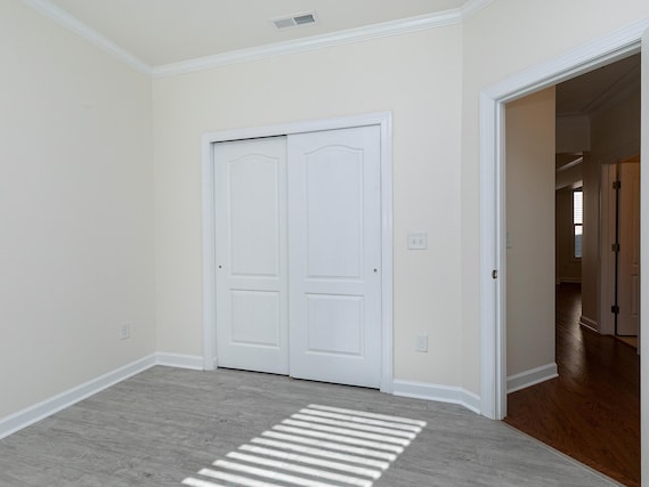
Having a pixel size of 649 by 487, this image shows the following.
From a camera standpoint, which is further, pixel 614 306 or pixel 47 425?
pixel 614 306

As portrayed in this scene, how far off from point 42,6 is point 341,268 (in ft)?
9.07

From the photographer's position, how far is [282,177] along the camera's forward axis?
319 centimetres

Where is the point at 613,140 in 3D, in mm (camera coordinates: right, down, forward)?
(3294, -1172, 4339)

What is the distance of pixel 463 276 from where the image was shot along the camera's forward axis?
106 inches

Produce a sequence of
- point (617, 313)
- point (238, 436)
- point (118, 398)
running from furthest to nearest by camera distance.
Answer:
1. point (617, 313)
2. point (118, 398)
3. point (238, 436)

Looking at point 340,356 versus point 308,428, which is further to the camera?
point 340,356

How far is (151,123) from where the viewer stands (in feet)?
11.4

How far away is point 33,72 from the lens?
8.06ft

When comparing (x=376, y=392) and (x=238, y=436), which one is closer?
(x=238, y=436)

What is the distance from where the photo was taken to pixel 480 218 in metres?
2.50

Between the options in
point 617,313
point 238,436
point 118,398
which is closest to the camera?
point 238,436

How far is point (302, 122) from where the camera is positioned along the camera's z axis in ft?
9.96

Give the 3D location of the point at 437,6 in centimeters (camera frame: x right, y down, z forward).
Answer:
(78, -163, 260)

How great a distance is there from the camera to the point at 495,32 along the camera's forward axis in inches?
94.5

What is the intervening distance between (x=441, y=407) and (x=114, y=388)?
8.27 feet

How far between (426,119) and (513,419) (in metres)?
2.13

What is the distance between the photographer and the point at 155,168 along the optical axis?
3512 mm

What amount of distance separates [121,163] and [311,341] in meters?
2.22

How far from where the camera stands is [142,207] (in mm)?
3380

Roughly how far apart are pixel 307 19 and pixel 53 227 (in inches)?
92.0

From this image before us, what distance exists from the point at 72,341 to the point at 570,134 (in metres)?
5.92

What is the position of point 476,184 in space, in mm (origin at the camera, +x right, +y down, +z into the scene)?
(1023, -400, 2549)
